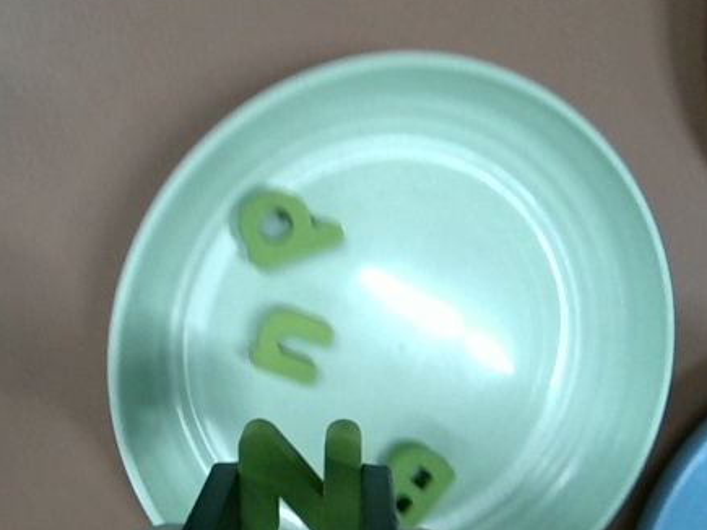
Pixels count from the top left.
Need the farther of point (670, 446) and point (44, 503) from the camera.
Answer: Looks like point (670, 446).
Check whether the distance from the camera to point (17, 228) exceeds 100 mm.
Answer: Yes.
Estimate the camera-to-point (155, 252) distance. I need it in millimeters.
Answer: About 189 mm from the camera.
